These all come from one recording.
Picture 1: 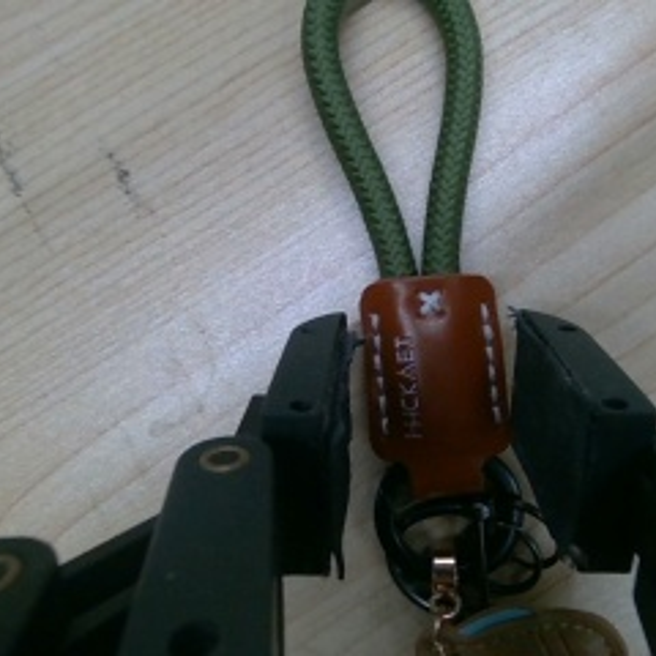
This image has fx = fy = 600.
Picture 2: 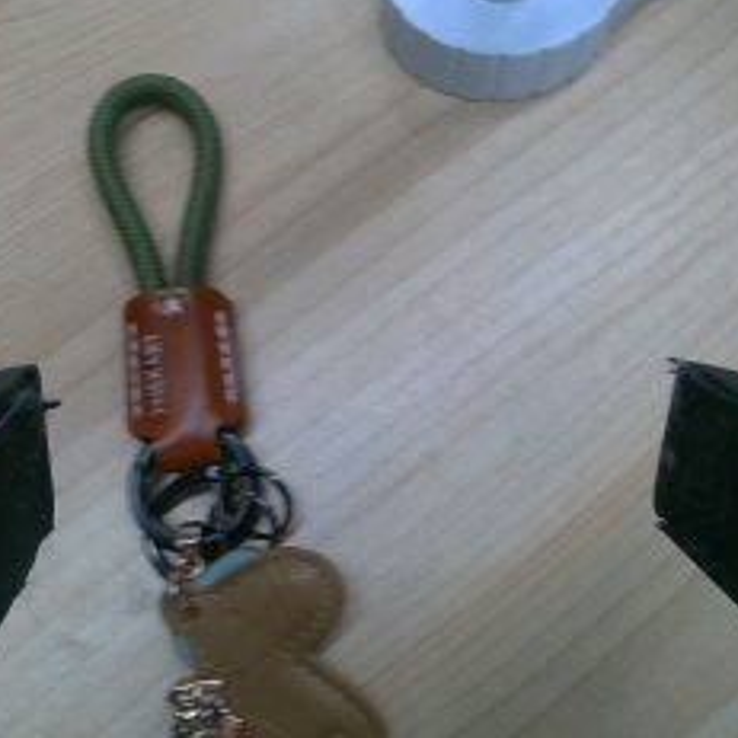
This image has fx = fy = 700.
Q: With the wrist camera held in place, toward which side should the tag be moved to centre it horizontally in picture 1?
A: left
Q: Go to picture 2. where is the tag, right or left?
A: left
